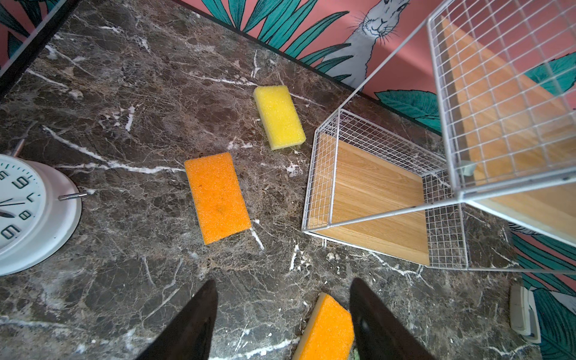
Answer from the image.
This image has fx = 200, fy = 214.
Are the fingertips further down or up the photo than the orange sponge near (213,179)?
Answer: down
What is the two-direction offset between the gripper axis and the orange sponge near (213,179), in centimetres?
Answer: left by 10.3 centimetres, down by 5.3 centimetres
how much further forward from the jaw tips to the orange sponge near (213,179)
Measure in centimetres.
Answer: approx. 20.3 centimetres
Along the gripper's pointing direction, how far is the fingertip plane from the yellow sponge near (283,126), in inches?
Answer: approx. 12.2 inches
